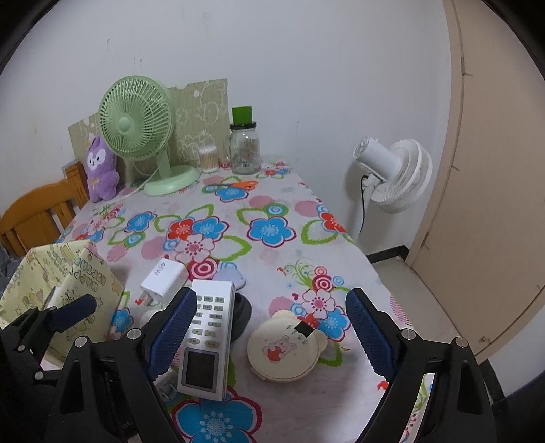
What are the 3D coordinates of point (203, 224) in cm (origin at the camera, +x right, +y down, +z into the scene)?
(-12.5, -1.6, 37.5)

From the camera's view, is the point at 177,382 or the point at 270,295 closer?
the point at 177,382

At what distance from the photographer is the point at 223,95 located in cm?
53.0

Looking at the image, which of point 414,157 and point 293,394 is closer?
point 293,394

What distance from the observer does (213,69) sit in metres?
0.47

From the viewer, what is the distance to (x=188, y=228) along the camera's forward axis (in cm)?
36.8

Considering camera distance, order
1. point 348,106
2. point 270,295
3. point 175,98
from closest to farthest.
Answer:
point 270,295 < point 175,98 < point 348,106

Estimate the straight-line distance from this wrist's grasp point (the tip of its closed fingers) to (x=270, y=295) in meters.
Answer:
0.13

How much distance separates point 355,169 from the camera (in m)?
0.78

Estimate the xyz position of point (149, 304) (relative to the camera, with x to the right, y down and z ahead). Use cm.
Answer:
(-16.2, 9.5, 23.5)

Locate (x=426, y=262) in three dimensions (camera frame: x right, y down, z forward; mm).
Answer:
(962, 180, 1023)

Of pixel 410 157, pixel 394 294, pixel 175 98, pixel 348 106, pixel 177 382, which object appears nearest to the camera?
pixel 177 382

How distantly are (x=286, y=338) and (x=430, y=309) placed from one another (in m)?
1.21

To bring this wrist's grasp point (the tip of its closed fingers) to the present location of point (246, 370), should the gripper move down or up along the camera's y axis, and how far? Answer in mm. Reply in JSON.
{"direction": "down", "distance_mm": 100}

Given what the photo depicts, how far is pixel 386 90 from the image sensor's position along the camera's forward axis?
58.3 cm

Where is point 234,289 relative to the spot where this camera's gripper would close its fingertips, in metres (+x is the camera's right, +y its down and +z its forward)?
(-0.038, 0.020, 0.077)

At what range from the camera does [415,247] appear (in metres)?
1.10

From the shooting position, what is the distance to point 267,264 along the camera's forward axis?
11.56 inches

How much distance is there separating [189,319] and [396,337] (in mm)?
100

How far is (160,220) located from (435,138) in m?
1.21

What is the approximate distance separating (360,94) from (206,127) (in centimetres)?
55.8

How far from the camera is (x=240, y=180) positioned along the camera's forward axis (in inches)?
20.79

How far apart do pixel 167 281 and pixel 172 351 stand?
0.604ft

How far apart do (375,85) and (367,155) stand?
1.059 ft

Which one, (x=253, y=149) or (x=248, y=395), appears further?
(x=253, y=149)

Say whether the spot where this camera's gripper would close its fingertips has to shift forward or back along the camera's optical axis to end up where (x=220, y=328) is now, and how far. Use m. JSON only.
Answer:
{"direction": "forward", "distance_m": 0.047}

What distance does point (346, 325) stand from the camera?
210 mm
